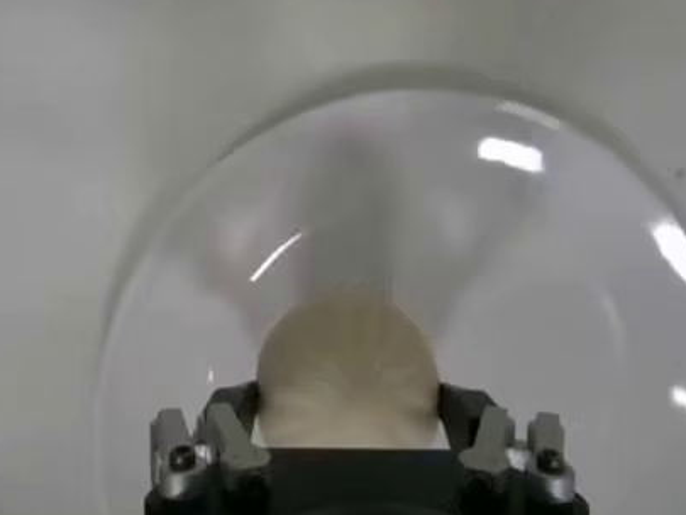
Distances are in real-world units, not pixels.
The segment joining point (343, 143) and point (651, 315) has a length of 18.3 centimetres.
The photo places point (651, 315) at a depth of 29.6 centimetres.
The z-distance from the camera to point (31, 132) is 27.8 centimetres.
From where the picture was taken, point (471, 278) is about 29.2 centimetres away.
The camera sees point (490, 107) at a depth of 27.3 centimetres.
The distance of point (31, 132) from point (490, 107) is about 22.8 centimetres.
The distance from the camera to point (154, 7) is 28.7 centimetres.
